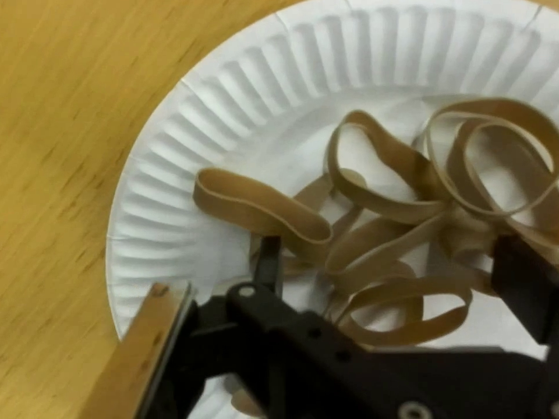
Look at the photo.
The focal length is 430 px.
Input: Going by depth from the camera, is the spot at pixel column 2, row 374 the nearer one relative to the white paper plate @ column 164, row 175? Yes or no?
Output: no
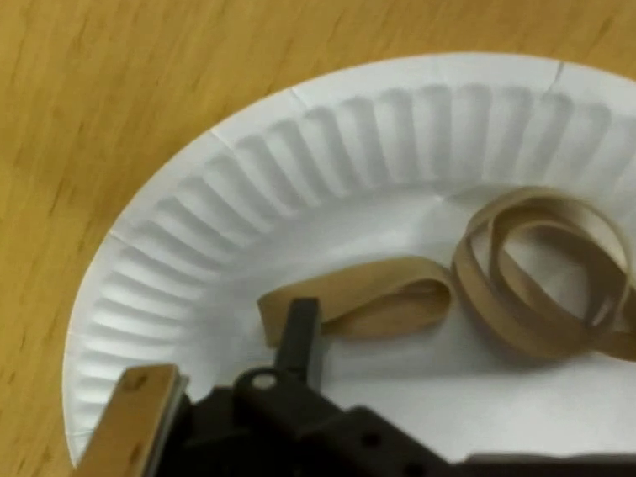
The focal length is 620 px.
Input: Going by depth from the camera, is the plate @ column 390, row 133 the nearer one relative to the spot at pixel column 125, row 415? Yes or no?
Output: no
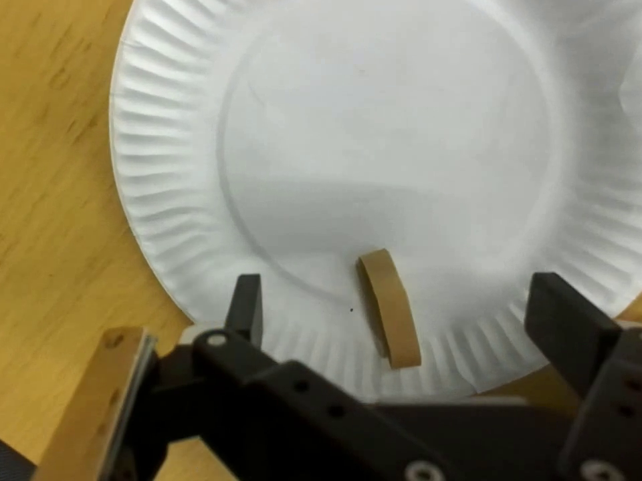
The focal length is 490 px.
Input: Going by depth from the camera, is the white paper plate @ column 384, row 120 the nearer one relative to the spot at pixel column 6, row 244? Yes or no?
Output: yes
